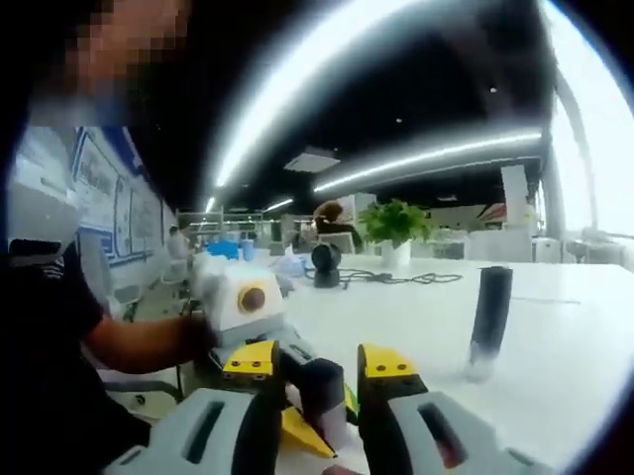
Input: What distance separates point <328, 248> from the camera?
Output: 0.651 meters
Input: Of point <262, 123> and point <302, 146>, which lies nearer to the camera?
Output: Point <262, 123>
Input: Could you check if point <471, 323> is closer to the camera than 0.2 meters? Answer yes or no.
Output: No
